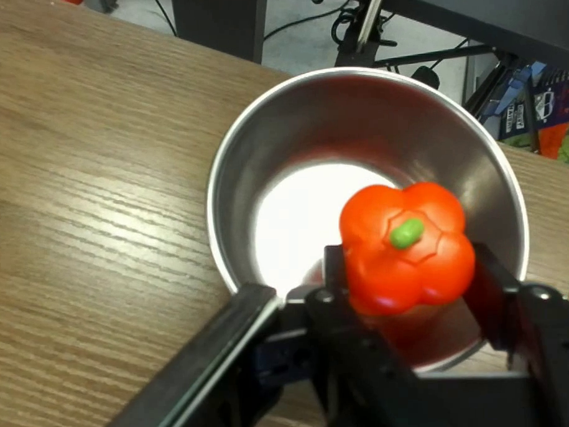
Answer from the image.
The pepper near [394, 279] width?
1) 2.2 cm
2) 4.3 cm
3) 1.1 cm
2)
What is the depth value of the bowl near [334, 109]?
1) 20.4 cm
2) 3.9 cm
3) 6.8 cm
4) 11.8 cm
1)
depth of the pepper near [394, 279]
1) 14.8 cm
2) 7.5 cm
1)
